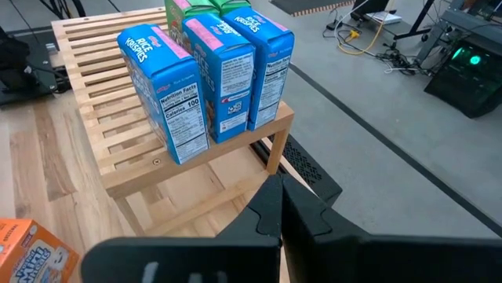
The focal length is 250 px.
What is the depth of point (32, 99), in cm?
55.2
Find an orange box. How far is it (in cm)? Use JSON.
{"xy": [39, 259], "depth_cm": 28.8}
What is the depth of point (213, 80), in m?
0.243
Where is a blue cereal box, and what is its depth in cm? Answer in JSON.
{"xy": [162, 67], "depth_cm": 19.4}
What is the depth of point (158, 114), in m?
0.229
